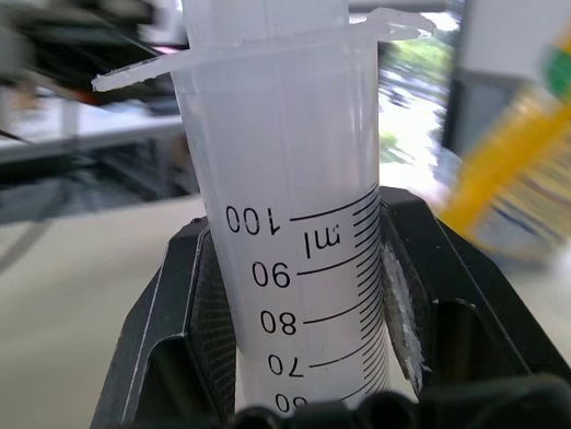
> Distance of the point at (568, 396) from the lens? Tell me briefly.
About 5.6 centimetres.
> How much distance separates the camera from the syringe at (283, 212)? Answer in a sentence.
Its depth is about 6.9 centimetres.
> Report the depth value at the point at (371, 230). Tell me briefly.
Approximately 7.7 centimetres.
